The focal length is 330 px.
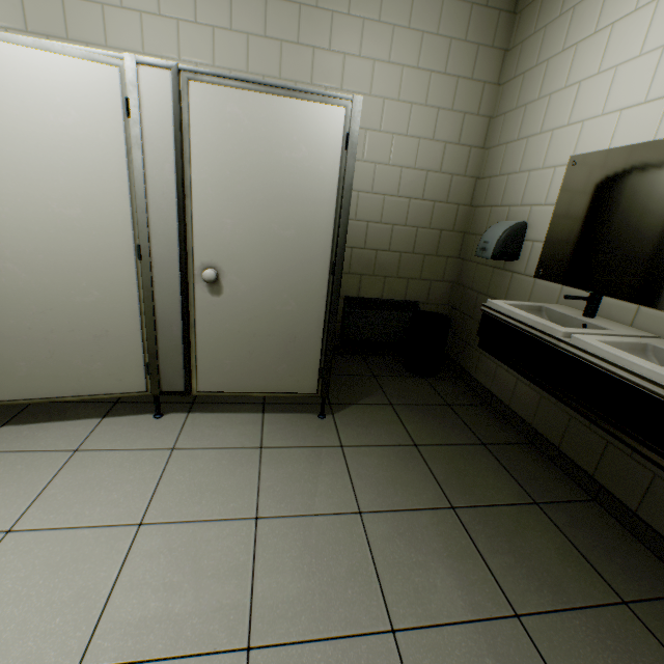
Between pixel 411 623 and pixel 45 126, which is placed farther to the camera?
pixel 45 126

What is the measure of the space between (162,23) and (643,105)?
315cm

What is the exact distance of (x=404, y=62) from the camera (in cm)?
274

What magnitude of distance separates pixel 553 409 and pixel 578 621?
1.23 m

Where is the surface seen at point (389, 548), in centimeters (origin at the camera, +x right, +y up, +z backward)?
(26, -97, -148)

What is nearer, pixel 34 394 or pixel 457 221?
pixel 34 394

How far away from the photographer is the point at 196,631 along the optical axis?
3.67 ft

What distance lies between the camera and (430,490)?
1836 millimetres

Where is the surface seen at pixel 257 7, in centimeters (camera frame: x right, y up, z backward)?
(-55, 242, -248)

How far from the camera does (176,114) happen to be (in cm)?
164

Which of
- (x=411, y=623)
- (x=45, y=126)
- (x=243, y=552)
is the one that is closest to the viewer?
(x=411, y=623)

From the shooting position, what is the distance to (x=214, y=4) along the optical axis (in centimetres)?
244

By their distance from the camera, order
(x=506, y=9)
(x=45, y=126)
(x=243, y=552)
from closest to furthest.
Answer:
(x=243, y=552)
(x=45, y=126)
(x=506, y=9)

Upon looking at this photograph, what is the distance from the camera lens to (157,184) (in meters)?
1.73

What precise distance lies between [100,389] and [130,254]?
0.85 m

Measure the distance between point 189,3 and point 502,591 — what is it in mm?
3998

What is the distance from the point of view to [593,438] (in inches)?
76.1

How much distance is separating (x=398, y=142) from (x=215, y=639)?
11.2ft

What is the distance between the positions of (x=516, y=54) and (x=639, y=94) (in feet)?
4.60

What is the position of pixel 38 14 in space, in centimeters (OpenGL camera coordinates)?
(-204, 221, -231)

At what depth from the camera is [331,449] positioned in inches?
81.4

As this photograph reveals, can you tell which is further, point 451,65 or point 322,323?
point 451,65

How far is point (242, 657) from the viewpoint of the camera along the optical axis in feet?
3.51
